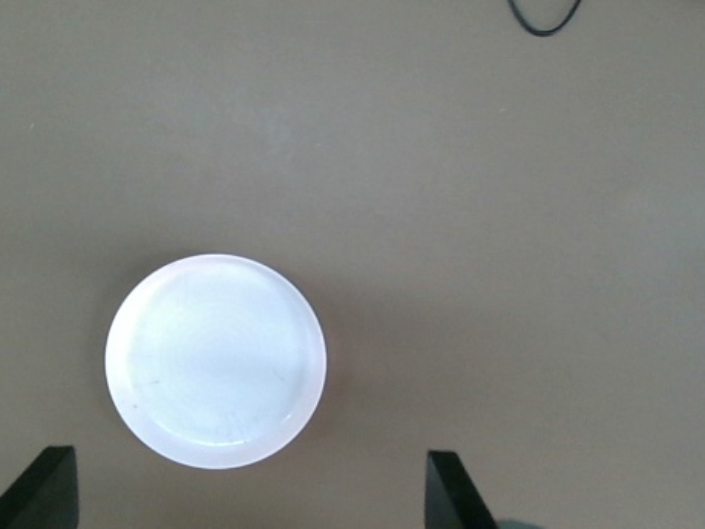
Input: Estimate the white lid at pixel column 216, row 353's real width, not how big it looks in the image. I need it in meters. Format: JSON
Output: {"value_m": 0.185}
